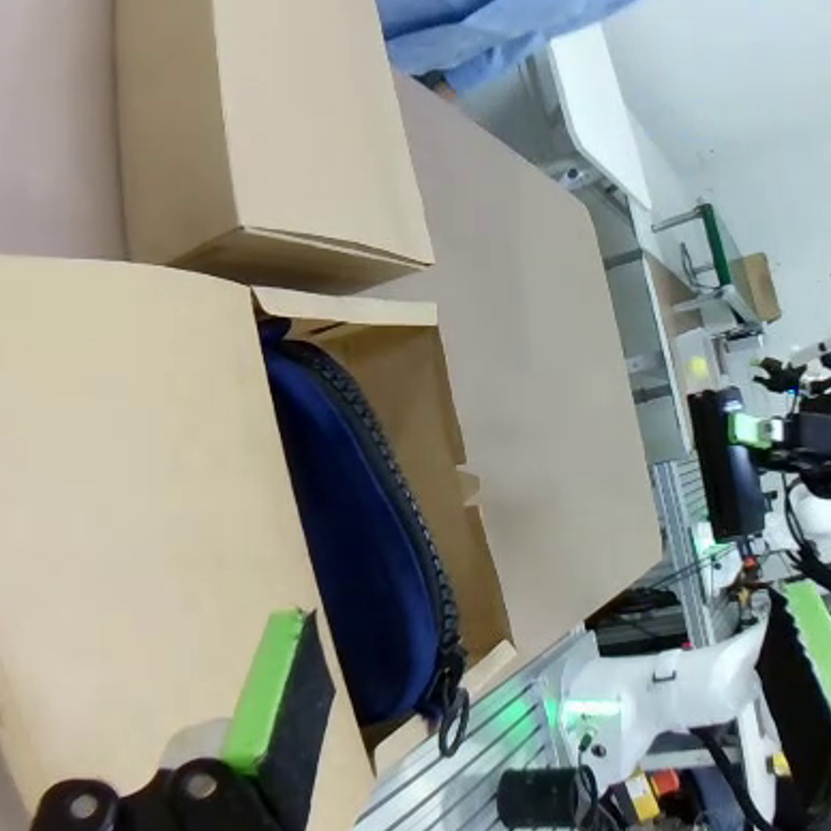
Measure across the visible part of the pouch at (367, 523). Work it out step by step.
True size ≈ 19.5 cm
Edge pixels: (320, 349), (418, 713)
Size in the image = √((418 - 320)² + (713 - 349)²) = 377 px
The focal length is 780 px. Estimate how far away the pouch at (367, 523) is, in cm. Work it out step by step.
Depth = focal length · true size / size in the image = 780 · 19.5 / 377 = 40.3 cm
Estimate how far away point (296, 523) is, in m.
0.339
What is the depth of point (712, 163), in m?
3.570
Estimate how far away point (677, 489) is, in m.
2.136
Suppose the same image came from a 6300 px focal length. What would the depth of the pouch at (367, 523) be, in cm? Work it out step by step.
Depth = focal length · true size / size in the image = 6300 · 19.5 / 377 = 325.9 cm
